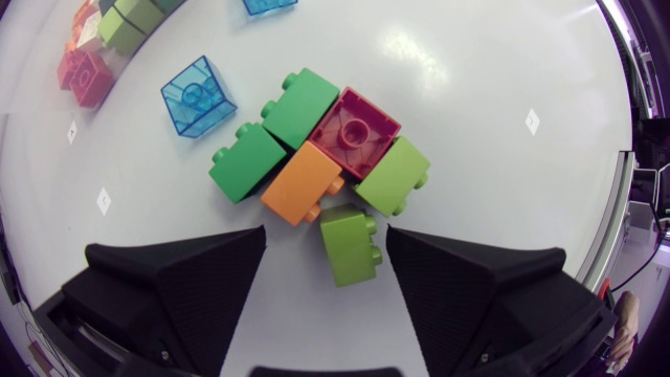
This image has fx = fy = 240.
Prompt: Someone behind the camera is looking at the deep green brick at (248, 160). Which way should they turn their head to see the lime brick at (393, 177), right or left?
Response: Right

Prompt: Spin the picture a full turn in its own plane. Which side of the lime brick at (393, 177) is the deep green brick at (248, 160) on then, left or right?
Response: Left

